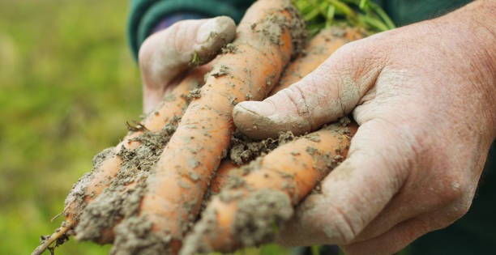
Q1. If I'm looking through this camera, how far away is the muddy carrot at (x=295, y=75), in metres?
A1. about 0.227 m

